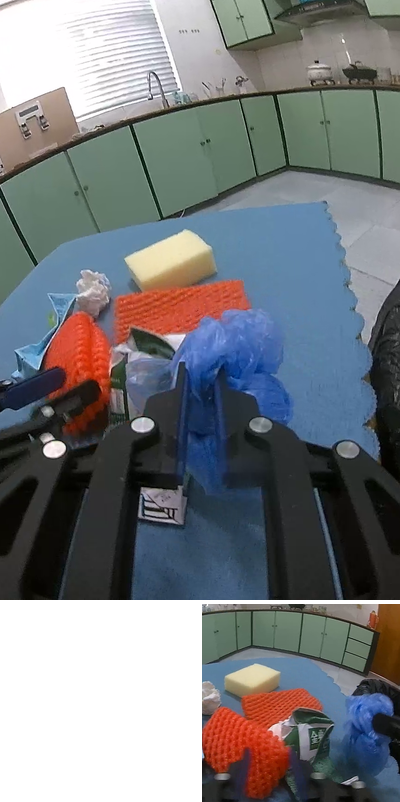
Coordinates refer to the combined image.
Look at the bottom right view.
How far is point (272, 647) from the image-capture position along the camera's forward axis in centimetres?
224.4

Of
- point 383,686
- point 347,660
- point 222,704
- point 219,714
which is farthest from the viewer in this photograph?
point 347,660

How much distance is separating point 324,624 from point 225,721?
210.3 centimetres

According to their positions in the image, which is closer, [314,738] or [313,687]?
[314,738]

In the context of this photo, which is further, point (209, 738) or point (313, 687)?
point (313, 687)

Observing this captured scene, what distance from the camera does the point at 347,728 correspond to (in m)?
0.149

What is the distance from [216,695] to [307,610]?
224.9cm

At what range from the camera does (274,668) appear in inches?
14.61

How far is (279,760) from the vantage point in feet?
0.359

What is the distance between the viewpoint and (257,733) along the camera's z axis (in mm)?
127

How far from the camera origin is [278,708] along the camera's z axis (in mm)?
205

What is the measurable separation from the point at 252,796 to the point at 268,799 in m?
0.027

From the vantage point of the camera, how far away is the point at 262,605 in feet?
7.442

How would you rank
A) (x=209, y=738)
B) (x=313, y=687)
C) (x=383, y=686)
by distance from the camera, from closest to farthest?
(x=209, y=738) < (x=313, y=687) < (x=383, y=686)

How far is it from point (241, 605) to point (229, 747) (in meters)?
3.157

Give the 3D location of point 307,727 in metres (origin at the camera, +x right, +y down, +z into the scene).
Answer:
(0.007, 0.026, 0.147)

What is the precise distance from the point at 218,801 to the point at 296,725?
4.22 inches

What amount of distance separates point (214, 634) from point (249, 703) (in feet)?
6.084

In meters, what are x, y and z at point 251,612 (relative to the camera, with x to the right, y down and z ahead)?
(-0.759, -1.644, 1.939)

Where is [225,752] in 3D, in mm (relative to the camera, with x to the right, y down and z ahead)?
(-70, 46, 108)

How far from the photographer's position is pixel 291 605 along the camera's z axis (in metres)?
1.913

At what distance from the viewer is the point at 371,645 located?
1.729 meters

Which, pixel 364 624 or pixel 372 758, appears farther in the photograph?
pixel 364 624
